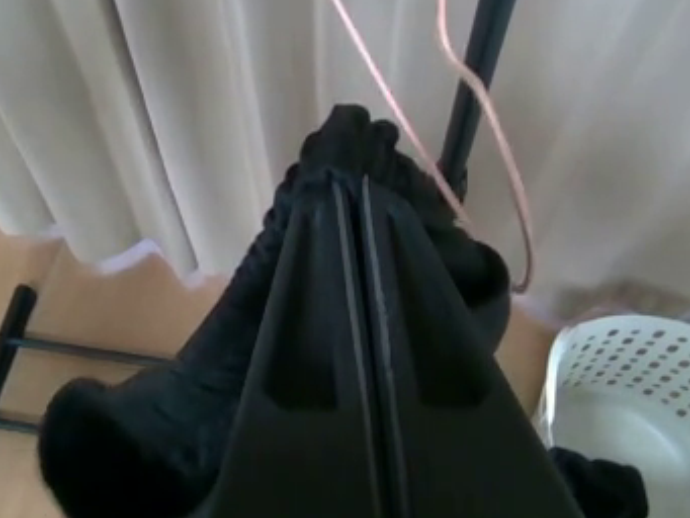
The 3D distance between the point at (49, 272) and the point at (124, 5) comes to 0.8 m.
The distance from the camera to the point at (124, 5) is 0.7 m.
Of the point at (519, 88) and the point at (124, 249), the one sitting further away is the point at (124, 249).
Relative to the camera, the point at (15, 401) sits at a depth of 1.2 m.
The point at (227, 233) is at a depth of 1.2 m.
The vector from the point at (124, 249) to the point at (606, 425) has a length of 1.0 m.
